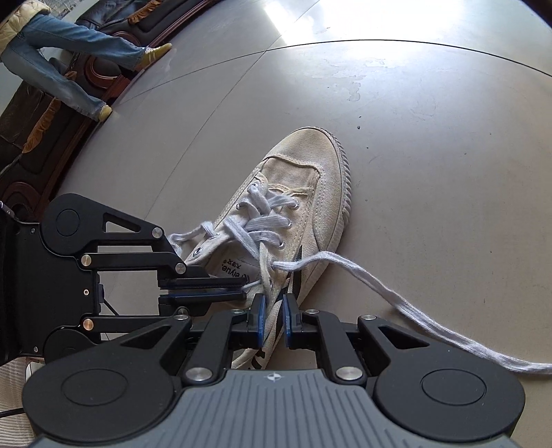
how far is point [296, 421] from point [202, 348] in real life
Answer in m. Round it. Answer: 0.04
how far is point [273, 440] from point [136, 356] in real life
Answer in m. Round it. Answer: 0.04
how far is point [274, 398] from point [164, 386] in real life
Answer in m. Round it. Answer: 0.03
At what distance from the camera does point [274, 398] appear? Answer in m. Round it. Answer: 0.05
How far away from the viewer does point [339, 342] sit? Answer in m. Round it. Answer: 0.07
